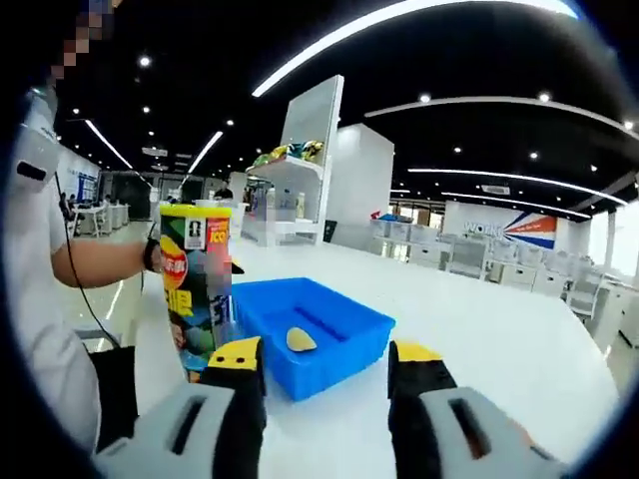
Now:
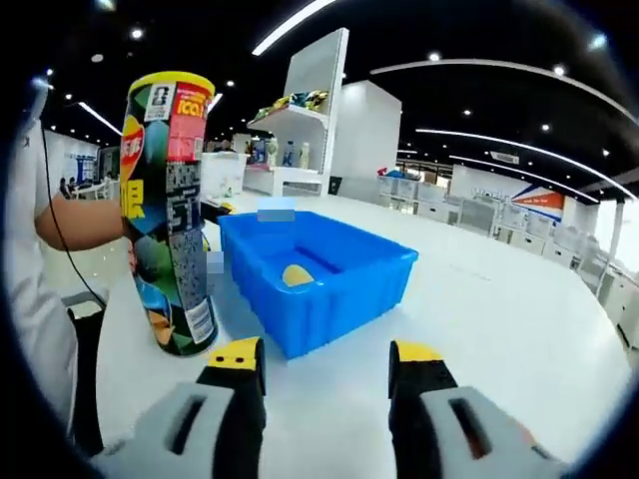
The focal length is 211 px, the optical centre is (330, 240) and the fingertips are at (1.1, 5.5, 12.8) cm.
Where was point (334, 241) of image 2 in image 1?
[327, 306]
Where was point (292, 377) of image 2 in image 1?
[297, 417]
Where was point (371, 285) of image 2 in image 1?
[355, 350]
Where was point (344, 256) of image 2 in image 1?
[336, 319]
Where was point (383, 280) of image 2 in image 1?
[364, 345]
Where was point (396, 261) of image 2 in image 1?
[379, 328]
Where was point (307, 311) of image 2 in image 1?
[307, 372]
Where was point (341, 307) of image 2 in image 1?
[335, 367]
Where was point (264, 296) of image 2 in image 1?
[275, 360]
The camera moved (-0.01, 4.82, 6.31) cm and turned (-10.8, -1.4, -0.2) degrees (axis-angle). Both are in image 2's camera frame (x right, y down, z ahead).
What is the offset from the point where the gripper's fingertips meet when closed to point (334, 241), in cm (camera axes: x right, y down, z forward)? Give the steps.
Same point in image 1: (327, 306)
Lens distortion: too large to triangulate
Depth by eye: about 32.2 cm
Right of the camera: about 0.7 cm
Down from the camera: about 0.3 cm
From the fingertips = (right, down, depth) - fingertips = (0.7, 0.3, 32.2) - (1.1, 5.5, 12.8) = (-0.4, -5.2, 19.4) cm
If I closed now, would that point be between the fingertips? no
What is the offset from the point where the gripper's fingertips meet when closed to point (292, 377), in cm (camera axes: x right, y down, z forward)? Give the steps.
Same point in image 1: (297, 417)
Lens distortion: too large to triangulate
Depth by eye: about 13.4 cm
Right of the camera: about -2.9 cm
Down from the camera: about 10.5 cm
From the fingertips = (right, down, depth) - fingertips = (-2.9, 10.5, 13.4) - (1.1, 5.5, 12.8) = (-4.0, 5.0, 0.6) cm
If I closed now, would that point be between the fingertips? no
